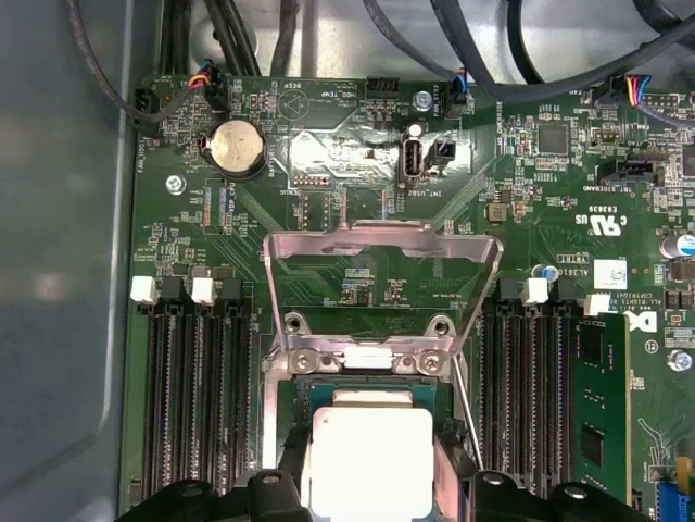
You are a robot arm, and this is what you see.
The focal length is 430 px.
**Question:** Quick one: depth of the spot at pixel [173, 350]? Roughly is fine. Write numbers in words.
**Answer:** Sixteen centimetres.

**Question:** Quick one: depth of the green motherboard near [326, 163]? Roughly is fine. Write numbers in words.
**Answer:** Seventeen centimetres.

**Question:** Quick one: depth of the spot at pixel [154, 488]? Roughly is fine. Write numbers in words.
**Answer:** Sixteen centimetres.

